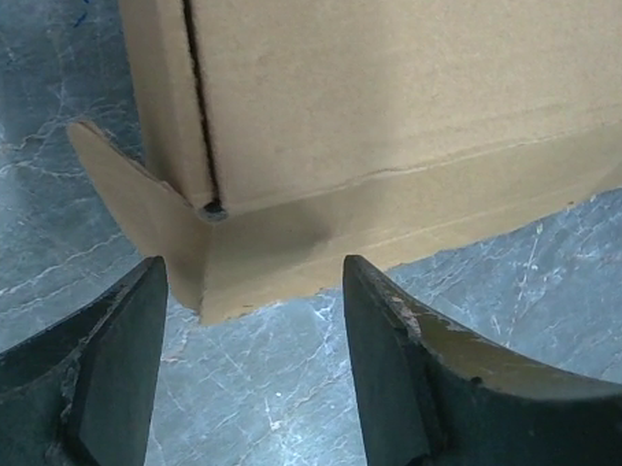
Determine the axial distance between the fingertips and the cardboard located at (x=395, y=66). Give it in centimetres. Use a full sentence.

Counting only the direction the gripper points, the cardboard located at (x=395, y=66) is ahead of the jaw tips by 2.0 centimetres.

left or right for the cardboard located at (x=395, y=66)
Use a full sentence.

The side of the gripper that the cardboard located at (x=395, y=66) is on is the right.

